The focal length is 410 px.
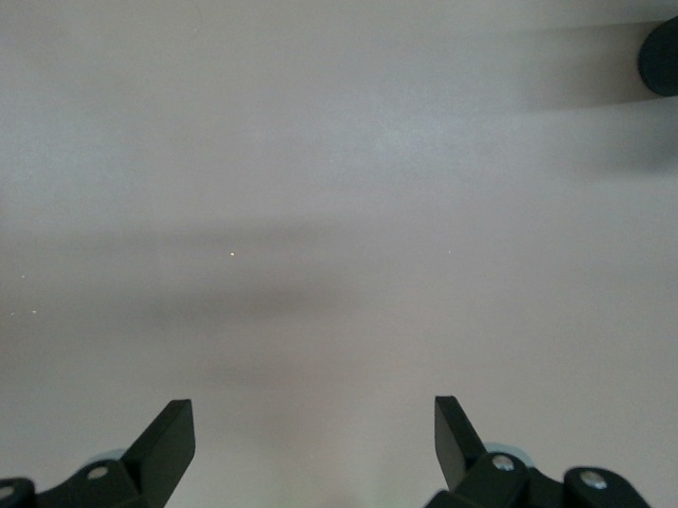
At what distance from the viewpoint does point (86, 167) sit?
57.6cm

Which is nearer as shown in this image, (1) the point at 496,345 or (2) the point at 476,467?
(2) the point at 476,467

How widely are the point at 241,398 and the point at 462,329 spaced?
1.174ft

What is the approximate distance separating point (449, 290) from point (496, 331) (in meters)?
0.10

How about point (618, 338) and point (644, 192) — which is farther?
point (618, 338)

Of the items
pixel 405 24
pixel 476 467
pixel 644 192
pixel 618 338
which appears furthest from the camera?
pixel 618 338

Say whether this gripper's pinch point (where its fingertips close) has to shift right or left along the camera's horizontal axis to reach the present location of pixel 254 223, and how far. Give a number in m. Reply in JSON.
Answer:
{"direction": "left", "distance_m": 0.114}

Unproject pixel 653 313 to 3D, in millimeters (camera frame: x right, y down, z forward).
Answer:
(464, 87, 605)

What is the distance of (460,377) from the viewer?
24.72 inches

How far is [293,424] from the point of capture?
0.65 metres

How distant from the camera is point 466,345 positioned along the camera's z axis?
2.028 ft

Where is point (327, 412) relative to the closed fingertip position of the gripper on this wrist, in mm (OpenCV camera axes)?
(-11, 186, 478)

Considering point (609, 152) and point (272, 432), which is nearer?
point (609, 152)

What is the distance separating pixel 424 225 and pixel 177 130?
370 mm

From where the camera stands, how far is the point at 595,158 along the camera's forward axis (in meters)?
0.56

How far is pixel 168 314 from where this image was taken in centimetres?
61.6

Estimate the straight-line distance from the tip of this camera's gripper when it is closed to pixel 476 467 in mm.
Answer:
73

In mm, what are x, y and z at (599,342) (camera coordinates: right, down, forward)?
(389, 131, 615)

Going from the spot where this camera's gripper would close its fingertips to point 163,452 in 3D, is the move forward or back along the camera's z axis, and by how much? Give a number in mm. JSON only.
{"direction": "back", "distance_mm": 40}

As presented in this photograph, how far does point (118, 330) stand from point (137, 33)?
0.42 m

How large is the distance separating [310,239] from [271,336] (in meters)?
0.16

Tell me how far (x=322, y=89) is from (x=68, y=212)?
0.41 metres

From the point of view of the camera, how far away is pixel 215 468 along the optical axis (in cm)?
66.4

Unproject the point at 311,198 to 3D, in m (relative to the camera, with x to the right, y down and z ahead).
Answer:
(-0.042, -0.081, 0.580)

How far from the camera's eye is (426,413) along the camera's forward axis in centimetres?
64.0

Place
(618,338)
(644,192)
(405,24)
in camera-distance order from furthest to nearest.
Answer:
(618,338), (644,192), (405,24)

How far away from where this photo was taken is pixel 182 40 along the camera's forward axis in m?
0.54
